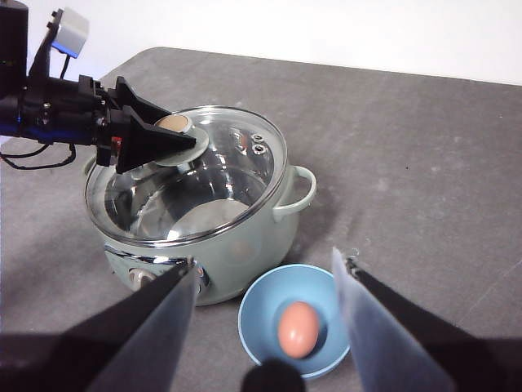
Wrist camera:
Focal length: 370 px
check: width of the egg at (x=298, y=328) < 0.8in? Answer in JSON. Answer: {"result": false}
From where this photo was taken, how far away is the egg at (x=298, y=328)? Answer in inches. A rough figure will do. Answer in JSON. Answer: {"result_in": 15}
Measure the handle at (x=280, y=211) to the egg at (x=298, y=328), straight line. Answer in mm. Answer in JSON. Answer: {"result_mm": 122}
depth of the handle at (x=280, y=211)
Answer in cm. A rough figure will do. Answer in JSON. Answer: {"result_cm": 39}
